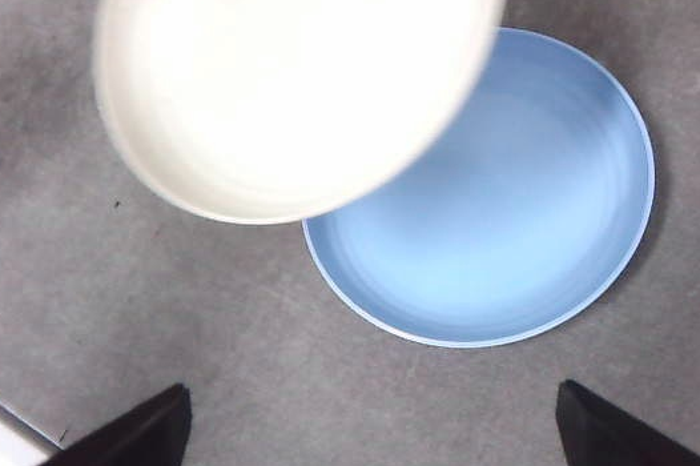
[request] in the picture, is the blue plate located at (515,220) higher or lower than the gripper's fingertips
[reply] higher
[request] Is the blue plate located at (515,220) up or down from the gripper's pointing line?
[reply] down
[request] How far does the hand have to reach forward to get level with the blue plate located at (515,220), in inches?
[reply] 9.1
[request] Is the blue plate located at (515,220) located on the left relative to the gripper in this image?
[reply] no
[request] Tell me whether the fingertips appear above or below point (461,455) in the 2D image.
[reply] above
